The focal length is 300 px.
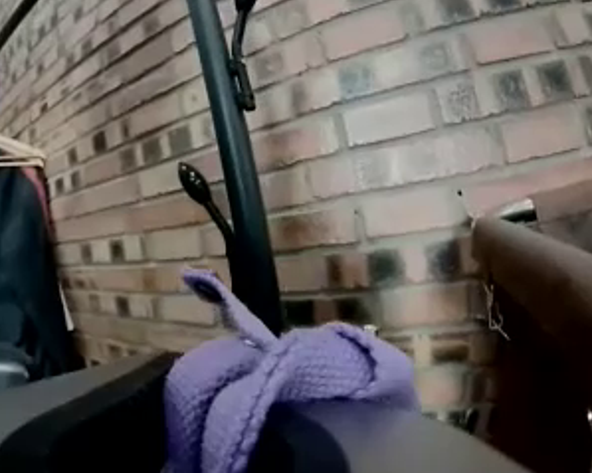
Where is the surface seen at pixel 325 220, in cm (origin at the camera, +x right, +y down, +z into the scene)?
(4.1, -2.1, 43.3)

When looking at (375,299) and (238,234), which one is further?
(375,299)

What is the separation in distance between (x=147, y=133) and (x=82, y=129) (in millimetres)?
220

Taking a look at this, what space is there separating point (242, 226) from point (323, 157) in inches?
9.80

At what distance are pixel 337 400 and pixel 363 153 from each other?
14.26 inches

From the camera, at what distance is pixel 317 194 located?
43.0 cm

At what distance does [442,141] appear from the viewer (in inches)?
14.98

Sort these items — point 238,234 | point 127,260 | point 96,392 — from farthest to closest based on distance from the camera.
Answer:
point 127,260 → point 238,234 → point 96,392

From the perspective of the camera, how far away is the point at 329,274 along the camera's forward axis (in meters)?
0.44

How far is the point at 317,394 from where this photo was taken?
8.7 cm

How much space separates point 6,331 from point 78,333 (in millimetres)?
187

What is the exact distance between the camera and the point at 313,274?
449 mm

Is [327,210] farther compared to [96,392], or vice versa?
[327,210]

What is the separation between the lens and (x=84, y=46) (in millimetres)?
501

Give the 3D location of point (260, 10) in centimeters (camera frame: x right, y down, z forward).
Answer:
(-3.2, -35.2, 40.1)

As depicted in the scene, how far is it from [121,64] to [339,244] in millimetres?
546

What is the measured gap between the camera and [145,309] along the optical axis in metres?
0.55

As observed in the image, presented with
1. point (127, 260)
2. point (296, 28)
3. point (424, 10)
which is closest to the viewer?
point (424, 10)

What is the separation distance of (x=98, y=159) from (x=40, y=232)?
261 millimetres

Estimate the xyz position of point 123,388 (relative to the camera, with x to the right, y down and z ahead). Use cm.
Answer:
(-4.9, 4.9, 7.8)

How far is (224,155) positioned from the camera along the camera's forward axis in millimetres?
203

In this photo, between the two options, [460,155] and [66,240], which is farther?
[66,240]

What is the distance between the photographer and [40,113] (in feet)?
1.89
